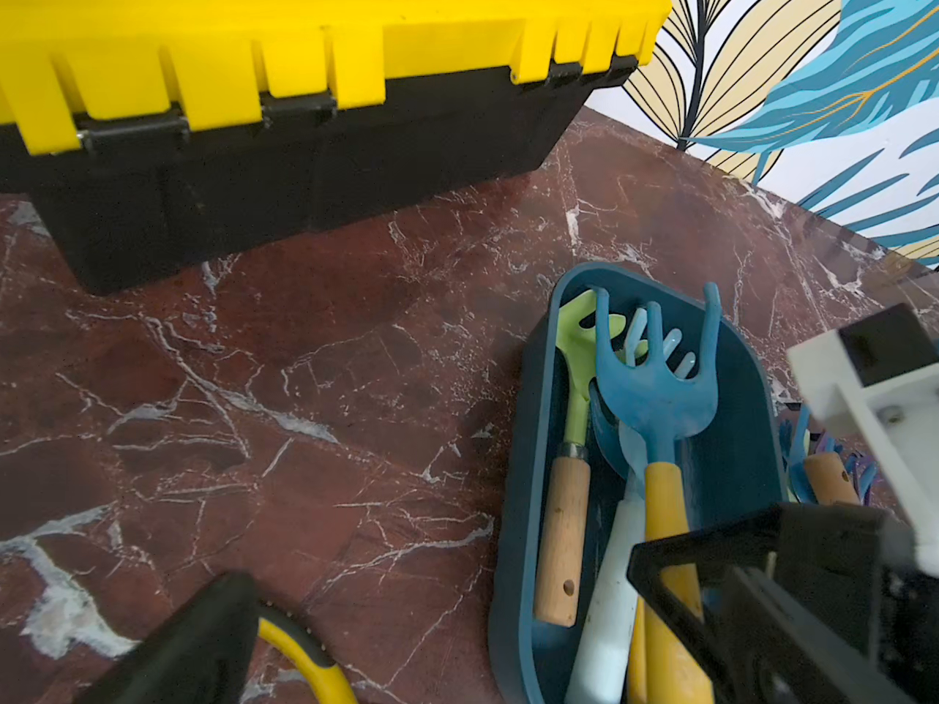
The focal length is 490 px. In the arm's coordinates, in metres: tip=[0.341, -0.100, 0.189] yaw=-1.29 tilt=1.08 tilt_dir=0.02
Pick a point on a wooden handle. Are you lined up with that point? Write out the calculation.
Wooden handle: pixel (563, 526)
Where the gripper would land if lowered vertically: (326, 620)
Error right in the image ≈ 0.110 m
Error up in the image ≈ 0.040 m
Image right, in the arm's axes = (cos(yaw), sin(yaw)) = (cos(-1.29), sin(-1.29)) = (0.277, -0.961)
Image up, in the arm's axes = (-sin(yaw), cos(yaw)) = (0.961, 0.277)
Move = error right * image right + error up * image up = 0.110 * (0.277, -0.961) + 0.040 * (0.961, 0.277) = (0.069, -0.095) m
Target = tip + move = (0.341, -0.100) + (0.069, -0.095) = (0.410, -0.195) m
Length of the move = sqrt(0.069^2 + (-0.095)^2) = 0.117 m
Lined up (within 0.02 m)? 0.117 >= 0.02, so no
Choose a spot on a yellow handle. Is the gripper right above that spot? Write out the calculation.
Yellow handle: pixel (680, 688)
Where the gripper would land if lowered vertically: (326, 620)
Error right in the image ≈ 0.157 m
Error up in the image ≈ -0.026 m
Image right, in the arm's axes = (cos(yaw), sin(yaw)) = (cos(-1.29), sin(-1.29)) = (0.277, -0.961)
Image up, in the arm's axes = (-sin(yaw), cos(yaw)) = (0.961, 0.277)
Move = error right * image right + error up * image up = 0.157 * (0.277, -0.961) + (-0.026) * (0.961, 0.277) = (0.019, -0.158) m
Target = tip + move = (0.341, -0.100) + (0.019, -0.158) = (0.360, -0.258) m
Length of the move = sqrt(0.019^2 + (-0.158)^2) = 0.159 m
Lined up (within 0.02 m)? 0.159 >= 0.02, so no
